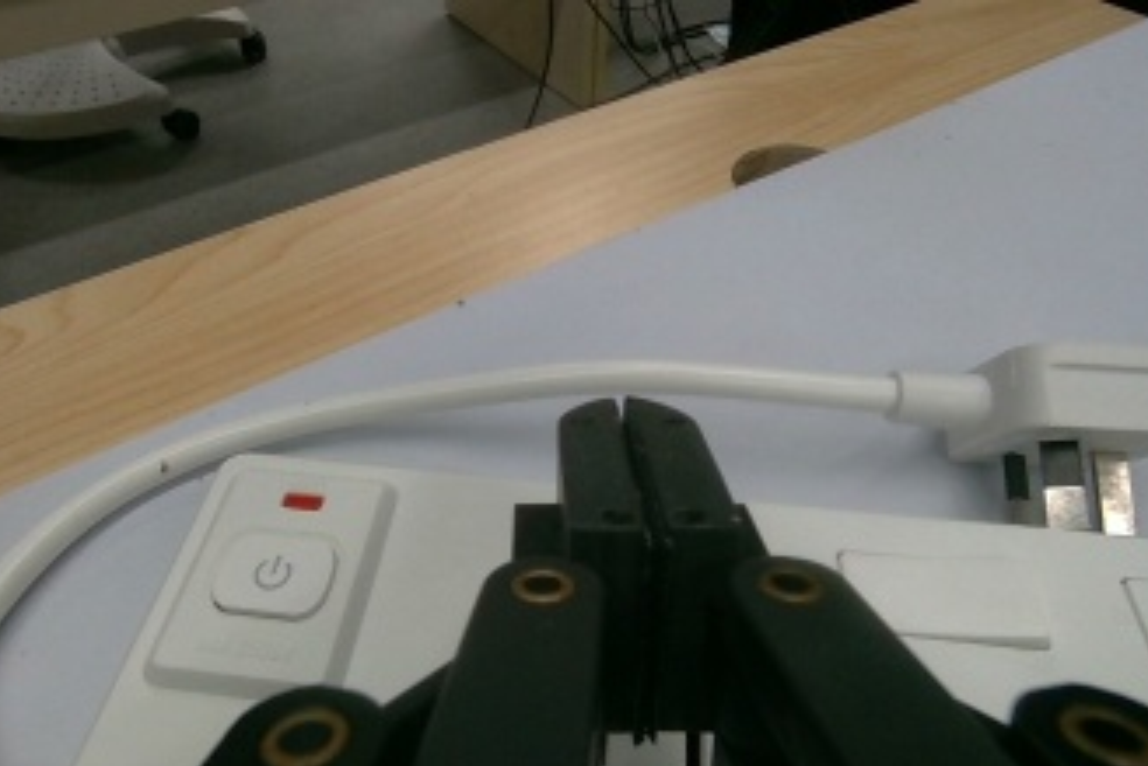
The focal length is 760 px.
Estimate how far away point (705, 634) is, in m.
0.08
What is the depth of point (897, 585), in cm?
11.7
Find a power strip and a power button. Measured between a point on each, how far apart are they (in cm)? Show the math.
Power strip: pixel (337, 557), depth ≈ 12.0 cm
Power button: pixel (278, 568), depth ≈ 11.7 cm
Difference across the image ≈ 0.9 cm
Depth difference = 12.0 - 11.7 = 0.3 cm
Total distance = √(difference across the image² + depth difference²) = √(0.9² + 0.3²) = 0.9 cm
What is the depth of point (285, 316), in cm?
22.9
